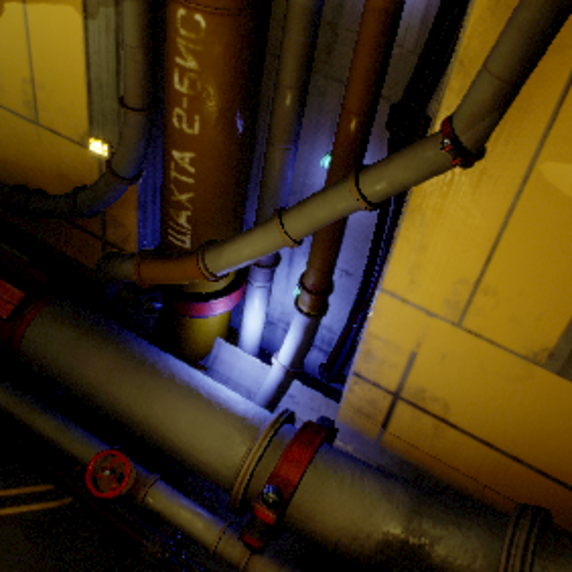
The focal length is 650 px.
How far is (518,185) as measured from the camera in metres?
4.10

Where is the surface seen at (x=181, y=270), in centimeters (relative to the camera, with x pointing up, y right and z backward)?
(14, -84, -525)

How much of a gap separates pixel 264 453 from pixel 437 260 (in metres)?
2.09

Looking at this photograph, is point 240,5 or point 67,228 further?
point 67,228

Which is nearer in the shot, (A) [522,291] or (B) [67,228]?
(A) [522,291]

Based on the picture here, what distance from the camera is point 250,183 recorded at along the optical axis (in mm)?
5840

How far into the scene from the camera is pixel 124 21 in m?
4.58

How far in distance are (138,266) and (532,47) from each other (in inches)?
138

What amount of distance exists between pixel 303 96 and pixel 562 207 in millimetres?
1946

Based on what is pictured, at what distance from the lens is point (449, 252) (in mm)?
4660

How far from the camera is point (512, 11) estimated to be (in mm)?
3511

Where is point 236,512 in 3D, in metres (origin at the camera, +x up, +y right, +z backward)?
(-1.80, -0.40, -5.45)

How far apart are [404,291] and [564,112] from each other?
1864mm

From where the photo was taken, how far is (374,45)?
160 inches

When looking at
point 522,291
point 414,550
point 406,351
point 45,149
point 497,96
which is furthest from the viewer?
point 45,149

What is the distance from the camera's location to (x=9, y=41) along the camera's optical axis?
5688 mm

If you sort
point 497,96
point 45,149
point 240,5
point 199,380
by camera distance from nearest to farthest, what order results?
point 497,96 < point 240,5 < point 199,380 < point 45,149

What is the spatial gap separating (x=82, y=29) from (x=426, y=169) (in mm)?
3165

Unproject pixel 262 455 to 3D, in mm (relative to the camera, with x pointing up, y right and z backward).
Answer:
(-1337, -186, -5381)

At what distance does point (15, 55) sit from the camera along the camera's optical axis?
18.9ft

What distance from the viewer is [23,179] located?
678 centimetres

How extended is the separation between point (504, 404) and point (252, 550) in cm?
226

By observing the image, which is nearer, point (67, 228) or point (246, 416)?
point (246, 416)
